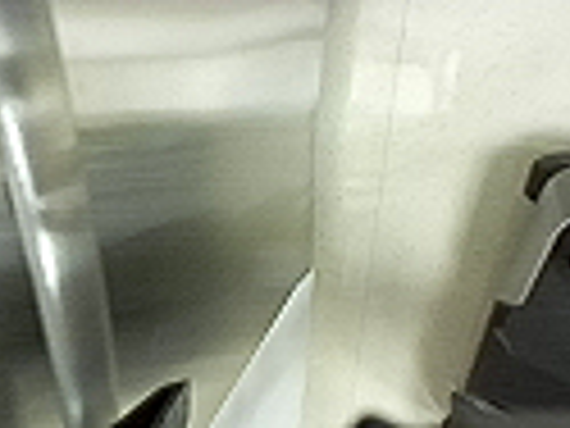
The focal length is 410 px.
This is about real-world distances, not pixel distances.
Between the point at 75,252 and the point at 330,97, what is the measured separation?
704 millimetres

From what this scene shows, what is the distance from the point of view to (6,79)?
0.190 metres

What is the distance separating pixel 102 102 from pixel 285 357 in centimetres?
74.0

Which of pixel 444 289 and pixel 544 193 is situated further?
pixel 444 289

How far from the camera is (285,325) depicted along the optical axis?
0.856 meters

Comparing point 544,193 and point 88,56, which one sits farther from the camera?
point 544,193

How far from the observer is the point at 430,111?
0.779m

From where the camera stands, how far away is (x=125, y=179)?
308 mm

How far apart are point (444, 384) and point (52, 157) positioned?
96.8 cm

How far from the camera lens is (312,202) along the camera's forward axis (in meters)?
0.888

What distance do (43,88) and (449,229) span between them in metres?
0.775

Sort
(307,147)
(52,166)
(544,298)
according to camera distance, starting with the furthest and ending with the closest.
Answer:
(307,147), (544,298), (52,166)

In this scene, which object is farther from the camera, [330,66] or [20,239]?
[330,66]

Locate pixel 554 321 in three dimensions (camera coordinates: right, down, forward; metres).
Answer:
(0.323, 0.130, 0.522)

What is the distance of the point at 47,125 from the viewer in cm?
20.9

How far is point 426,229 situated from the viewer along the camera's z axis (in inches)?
33.65

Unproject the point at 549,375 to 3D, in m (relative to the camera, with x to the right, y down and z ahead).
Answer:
(0.333, 0.205, 0.546)

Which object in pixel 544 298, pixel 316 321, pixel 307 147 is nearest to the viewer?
pixel 544 298

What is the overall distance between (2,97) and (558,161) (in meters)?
0.748

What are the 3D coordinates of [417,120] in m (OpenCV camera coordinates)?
(0.246, -0.176, 0.794)

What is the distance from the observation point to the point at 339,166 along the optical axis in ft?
2.931

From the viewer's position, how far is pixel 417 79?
77.1cm

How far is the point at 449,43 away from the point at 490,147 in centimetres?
19.6
